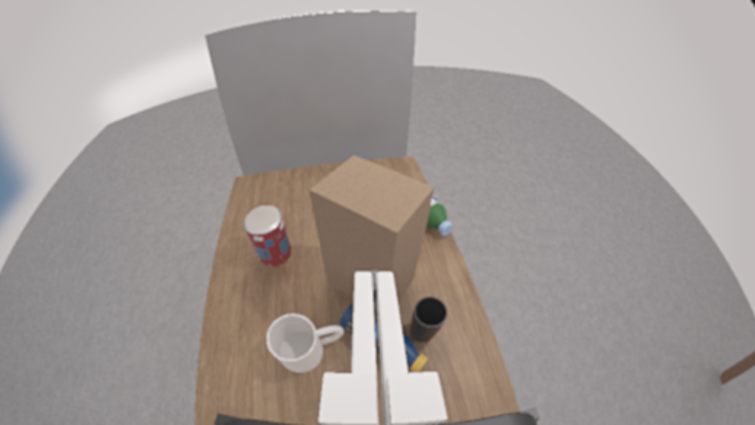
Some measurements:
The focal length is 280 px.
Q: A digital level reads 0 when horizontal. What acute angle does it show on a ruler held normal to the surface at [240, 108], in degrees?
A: 0
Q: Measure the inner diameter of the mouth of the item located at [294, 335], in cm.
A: 7.2
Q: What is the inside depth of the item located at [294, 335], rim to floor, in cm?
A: 6.8
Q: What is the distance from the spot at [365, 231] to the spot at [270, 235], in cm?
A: 22.5
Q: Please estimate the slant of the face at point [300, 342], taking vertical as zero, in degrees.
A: 90
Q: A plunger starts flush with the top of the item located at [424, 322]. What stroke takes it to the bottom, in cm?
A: 7.8
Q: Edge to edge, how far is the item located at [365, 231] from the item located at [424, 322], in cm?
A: 4.0
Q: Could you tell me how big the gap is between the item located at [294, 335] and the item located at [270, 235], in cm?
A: 15.0
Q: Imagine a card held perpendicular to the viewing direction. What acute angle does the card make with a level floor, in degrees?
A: 46
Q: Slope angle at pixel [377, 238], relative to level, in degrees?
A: 90
